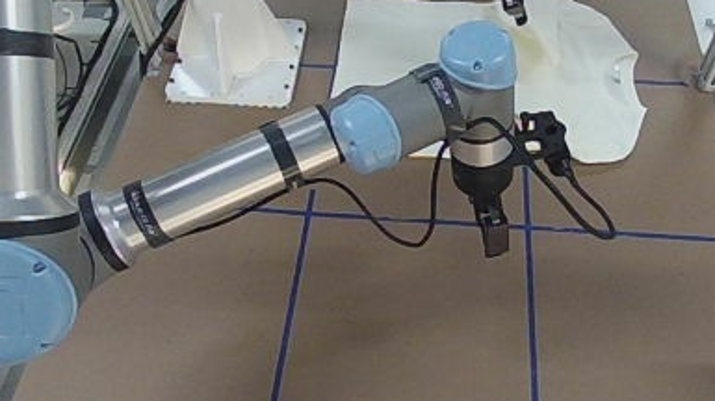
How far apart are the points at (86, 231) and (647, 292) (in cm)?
87.6
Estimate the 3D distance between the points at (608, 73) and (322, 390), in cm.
91.4
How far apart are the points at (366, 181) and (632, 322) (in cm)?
53.7
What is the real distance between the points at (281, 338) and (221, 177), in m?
0.425
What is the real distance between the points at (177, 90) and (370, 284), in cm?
61.7
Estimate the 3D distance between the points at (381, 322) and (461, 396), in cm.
17.8
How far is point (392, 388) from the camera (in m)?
1.059
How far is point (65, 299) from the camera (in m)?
0.586
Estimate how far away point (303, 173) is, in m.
0.783
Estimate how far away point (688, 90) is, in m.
1.439
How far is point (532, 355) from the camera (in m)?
1.094
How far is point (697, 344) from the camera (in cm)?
110.7
